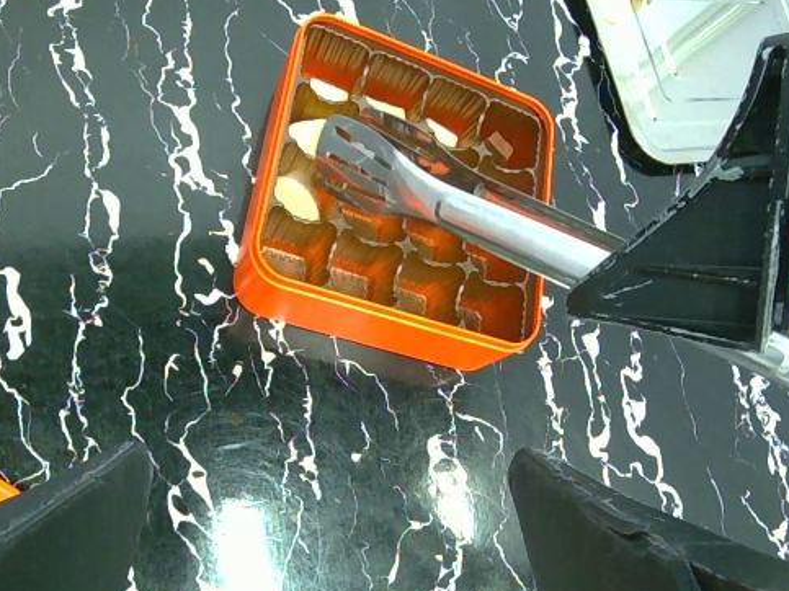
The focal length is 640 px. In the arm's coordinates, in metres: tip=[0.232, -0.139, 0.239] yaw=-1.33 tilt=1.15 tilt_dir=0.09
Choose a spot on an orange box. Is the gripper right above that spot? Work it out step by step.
Orange box: at (502, 126)
Going straight down, the gripper lands at: (199, 513)
Offset right in the picture ≈ 0.182 m
Offset up in the picture ≈ 0.266 m
Picture right, in the arm's axes = (cos(yaw), sin(yaw)) = (cos(-1.33), sin(-1.33)) = (0.238, -0.971)
Picture up, in the arm's axes = (-sin(yaw), cos(yaw)) = (0.971, 0.238)
Move = offset right × picture right + offset up × picture up = 0.182 × (0.238, -0.971) + 0.266 × (0.971, 0.238) = (0.302, -0.113) m
Goal = tip + move = (0.232, -0.139) + (0.302, -0.113) = (0.534, -0.252) m
Length of the move = √(0.302² + (-0.113)²) = 0.322 m
Lined up (within 0.02 m)? 0.322 ≥ 0.02, so no
